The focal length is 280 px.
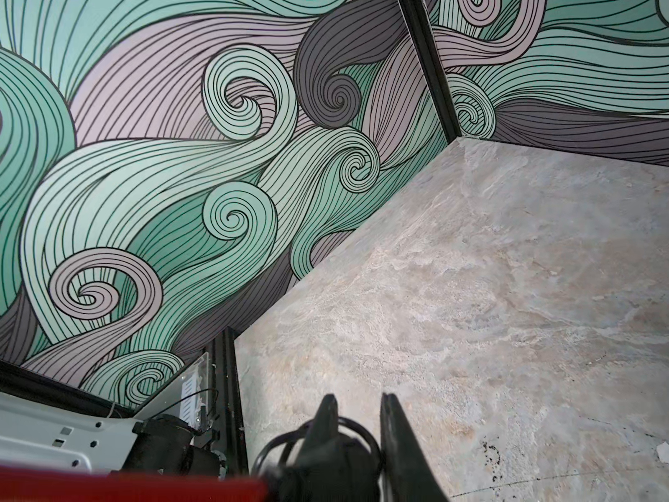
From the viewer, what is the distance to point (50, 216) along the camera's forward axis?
0.522m

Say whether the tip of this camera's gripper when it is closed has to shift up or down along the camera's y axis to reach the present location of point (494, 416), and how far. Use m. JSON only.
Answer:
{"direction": "down", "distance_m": 0.119}

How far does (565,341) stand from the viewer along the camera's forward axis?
0.978 ft

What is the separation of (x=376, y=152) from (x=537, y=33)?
355 millimetres

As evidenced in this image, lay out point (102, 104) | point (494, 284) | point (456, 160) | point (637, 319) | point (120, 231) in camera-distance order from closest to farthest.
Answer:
point (637, 319) → point (494, 284) → point (102, 104) → point (120, 231) → point (456, 160)

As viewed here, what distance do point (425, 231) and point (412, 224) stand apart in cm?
4.3

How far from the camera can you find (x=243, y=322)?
734 mm

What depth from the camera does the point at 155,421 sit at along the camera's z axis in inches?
15.13

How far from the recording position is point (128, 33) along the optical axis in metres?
0.462

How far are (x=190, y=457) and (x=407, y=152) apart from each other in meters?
0.697

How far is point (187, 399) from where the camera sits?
0.624 m

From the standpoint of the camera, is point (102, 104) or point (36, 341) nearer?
point (102, 104)

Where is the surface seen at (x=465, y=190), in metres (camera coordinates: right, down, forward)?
(0.264, -0.113, 0.544)

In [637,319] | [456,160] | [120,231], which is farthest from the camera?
[456,160]

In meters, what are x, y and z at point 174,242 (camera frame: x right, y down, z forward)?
(-0.322, -0.018, 0.607)

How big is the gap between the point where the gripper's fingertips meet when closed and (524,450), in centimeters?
28.2

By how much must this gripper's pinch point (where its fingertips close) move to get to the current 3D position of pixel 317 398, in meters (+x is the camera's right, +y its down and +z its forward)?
(-0.031, 0.164, 0.347)

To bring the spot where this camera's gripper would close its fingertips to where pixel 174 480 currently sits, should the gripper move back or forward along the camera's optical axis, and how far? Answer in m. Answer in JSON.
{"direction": "back", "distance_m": 0.031}

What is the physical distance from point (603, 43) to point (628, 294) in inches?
12.49

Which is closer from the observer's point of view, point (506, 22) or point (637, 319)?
point (637, 319)

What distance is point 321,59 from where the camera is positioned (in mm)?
562

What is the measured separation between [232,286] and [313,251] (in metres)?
0.205

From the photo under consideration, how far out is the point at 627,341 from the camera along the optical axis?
0.266 metres

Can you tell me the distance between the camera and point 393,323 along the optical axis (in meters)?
0.448

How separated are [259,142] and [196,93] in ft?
0.416

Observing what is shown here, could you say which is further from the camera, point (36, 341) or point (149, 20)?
point (36, 341)

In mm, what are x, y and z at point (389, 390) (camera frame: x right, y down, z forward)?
(78, 178, 382)
